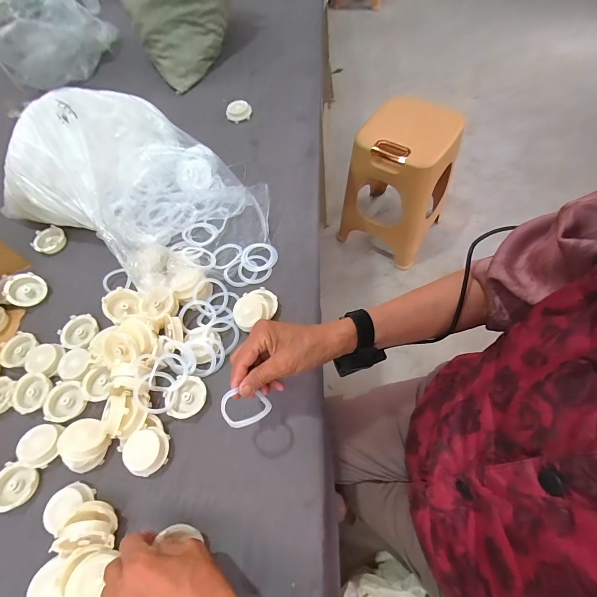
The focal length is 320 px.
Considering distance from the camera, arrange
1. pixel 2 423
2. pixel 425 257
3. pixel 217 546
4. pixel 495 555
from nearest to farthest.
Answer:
pixel 495 555
pixel 217 546
pixel 2 423
pixel 425 257

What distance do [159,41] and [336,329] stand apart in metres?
0.94

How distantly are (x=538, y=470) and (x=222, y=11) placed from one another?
3.762 feet

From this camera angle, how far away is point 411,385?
0.56 meters

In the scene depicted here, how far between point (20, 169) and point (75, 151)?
0.316 feet

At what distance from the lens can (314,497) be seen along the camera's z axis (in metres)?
0.37

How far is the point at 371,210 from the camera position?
5.178 feet

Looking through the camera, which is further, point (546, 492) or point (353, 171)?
point (353, 171)

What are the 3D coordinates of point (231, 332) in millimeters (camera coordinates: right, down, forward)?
(-103, 55, 492)

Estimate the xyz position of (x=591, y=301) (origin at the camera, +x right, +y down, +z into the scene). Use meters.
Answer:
(0.194, 0.003, 0.208)

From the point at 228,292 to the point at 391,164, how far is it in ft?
2.54

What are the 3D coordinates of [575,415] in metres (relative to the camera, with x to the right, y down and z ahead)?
(0.178, 0.075, 0.196)

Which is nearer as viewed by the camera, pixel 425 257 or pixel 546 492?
pixel 546 492

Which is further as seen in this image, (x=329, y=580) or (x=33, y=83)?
(x=33, y=83)

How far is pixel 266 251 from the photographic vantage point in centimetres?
56.6

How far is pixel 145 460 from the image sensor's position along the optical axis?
39.6cm

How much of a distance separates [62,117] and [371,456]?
76.2 centimetres

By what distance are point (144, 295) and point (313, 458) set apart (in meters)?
0.33

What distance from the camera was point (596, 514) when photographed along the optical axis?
163 mm

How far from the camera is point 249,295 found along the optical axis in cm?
49.8

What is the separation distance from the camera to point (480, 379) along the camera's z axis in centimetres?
28.8

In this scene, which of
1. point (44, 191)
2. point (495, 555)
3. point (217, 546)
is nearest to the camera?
point (495, 555)

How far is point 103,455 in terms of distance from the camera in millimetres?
421
